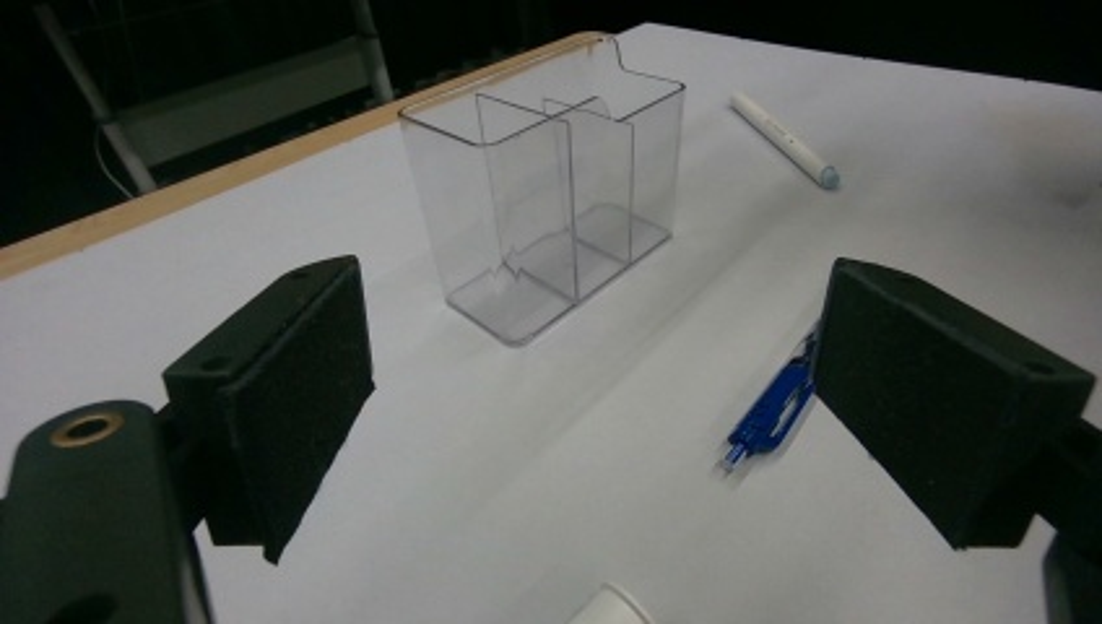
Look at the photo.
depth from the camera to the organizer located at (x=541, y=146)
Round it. Its depth is about 22 cm.
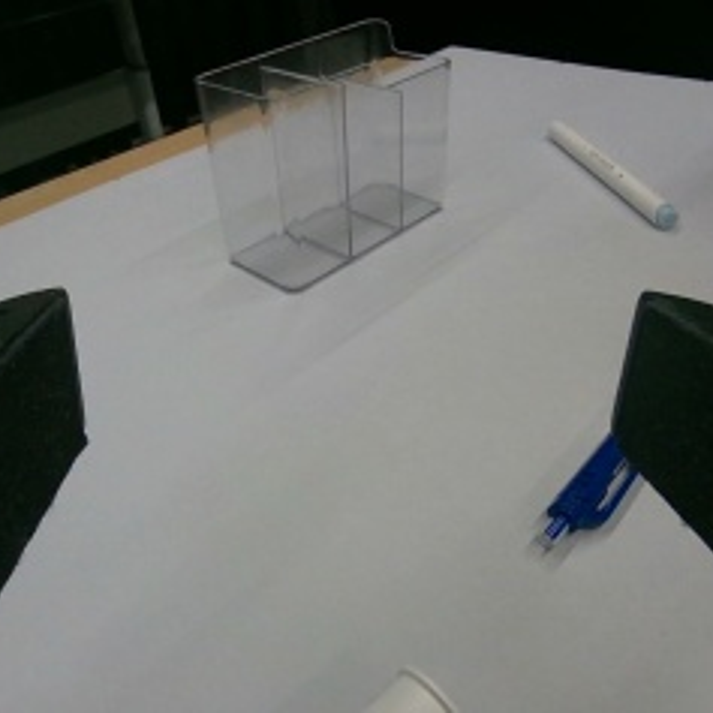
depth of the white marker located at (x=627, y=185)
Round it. Its depth is about 37 cm.
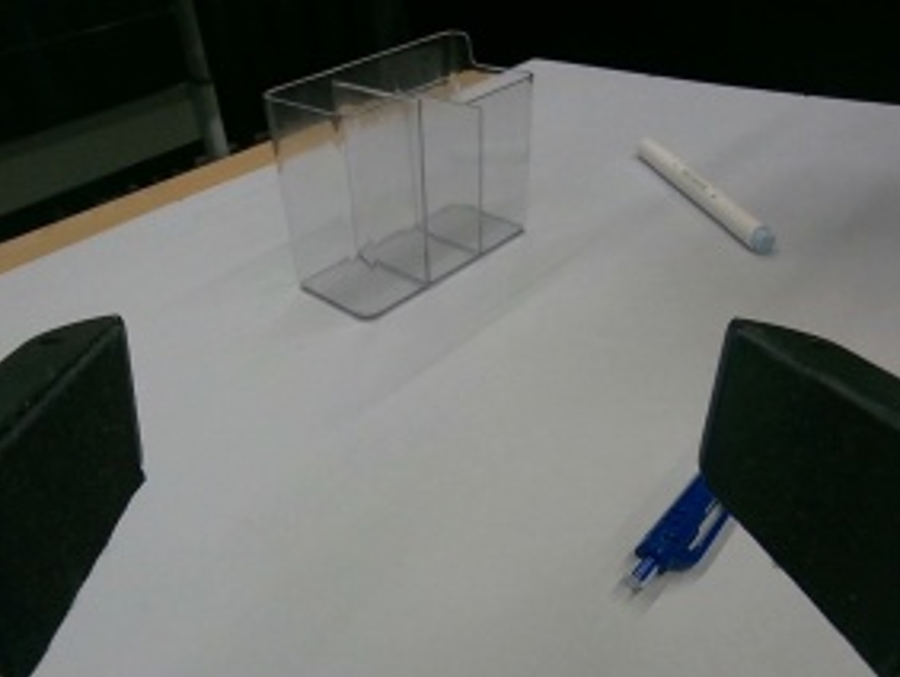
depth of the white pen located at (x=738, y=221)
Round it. Its depth is about 36 cm.
